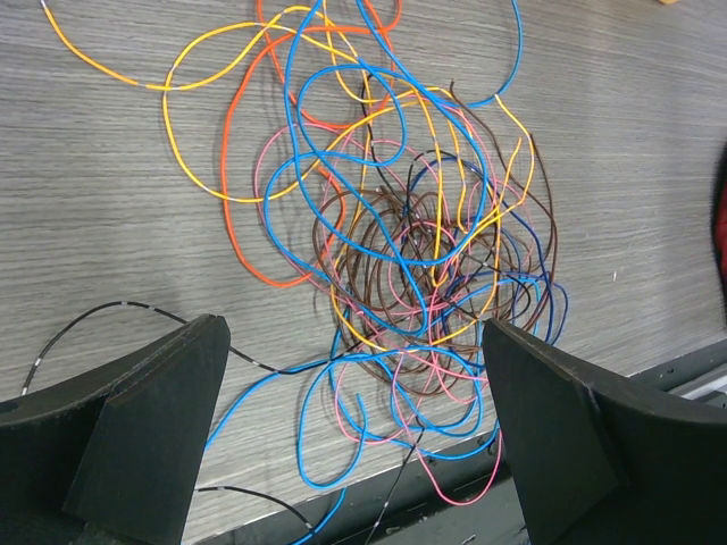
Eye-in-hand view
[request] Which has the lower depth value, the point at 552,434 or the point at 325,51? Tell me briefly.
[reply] Looks like the point at 552,434.
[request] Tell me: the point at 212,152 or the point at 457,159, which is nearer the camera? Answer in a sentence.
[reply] I'd say the point at 212,152.
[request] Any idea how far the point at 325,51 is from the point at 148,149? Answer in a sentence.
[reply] That's roughly 4.3 in.
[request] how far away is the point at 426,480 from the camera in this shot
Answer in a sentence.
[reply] It's roughly 11.8 in from the lens.
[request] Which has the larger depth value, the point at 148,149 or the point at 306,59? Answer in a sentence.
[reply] The point at 306,59, it's more distant.
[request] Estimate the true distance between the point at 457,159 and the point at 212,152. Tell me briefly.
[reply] ~6.0 in
